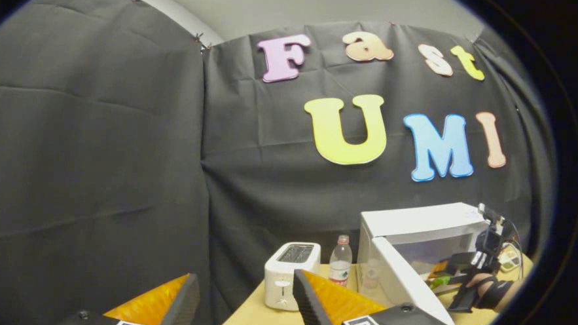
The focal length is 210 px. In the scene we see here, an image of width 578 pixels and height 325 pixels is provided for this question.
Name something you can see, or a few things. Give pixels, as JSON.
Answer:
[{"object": "red label", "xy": [338, 282]}]

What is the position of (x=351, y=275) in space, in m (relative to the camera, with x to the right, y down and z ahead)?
(0.256, 0.451, 0.642)

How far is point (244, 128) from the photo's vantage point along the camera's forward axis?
921 millimetres

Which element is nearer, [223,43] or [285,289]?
[285,289]

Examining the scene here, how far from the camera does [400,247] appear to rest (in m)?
0.41

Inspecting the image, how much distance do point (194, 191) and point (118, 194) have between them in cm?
34.8

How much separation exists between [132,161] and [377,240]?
2.463 feet

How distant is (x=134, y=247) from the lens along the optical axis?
465mm

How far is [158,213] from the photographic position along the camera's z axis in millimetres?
595

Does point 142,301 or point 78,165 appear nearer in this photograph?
point 142,301

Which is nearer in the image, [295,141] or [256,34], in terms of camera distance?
[295,141]

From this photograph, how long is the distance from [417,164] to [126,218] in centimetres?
109.6

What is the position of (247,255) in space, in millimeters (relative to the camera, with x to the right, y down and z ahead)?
(-173, 477, 844)

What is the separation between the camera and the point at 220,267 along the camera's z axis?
0.85m

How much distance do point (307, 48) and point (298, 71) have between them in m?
0.19

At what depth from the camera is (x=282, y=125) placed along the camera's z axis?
0.90 meters

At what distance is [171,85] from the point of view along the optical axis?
782 millimetres

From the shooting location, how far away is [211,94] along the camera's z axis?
99.6cm
